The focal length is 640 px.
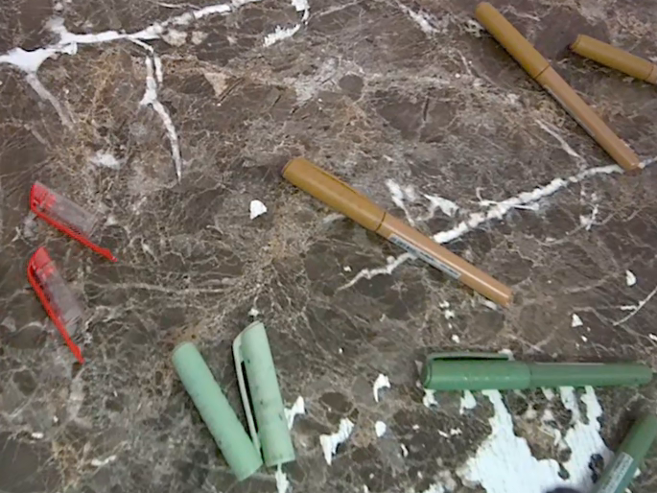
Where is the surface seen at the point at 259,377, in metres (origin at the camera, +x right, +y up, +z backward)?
(-0.034, -0.054, -0.302)

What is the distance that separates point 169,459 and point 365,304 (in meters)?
0.122

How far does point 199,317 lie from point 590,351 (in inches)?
8.67

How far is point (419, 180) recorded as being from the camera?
1.271 ft

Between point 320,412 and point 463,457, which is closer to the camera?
point 320,412

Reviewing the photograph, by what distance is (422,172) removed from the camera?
15.37 inches

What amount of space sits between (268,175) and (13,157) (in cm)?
13.2

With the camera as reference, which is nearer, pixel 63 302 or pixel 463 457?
pixel 63 302

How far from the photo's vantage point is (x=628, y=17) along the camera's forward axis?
0.513m

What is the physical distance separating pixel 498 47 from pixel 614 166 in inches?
4.03

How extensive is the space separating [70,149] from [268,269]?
11.6 cm

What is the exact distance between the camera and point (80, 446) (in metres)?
0.273

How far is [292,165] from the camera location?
1.128ft

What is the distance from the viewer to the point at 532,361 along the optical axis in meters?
0.364

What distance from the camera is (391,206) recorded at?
0.374 metres

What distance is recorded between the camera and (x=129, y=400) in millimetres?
286

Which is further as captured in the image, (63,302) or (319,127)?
(319,127)

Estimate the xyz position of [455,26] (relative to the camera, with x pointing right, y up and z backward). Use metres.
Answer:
(0.083, 0.141, -0.442)

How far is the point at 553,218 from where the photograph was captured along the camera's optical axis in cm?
41.6

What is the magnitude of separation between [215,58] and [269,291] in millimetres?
131

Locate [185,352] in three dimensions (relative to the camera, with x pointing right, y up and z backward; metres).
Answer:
(-0.065, -0.043, -0.288)

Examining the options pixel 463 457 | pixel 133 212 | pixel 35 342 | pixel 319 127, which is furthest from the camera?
pixel 319 127

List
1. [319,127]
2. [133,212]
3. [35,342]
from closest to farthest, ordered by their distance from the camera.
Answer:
[35,342], [133,212], [319,127]
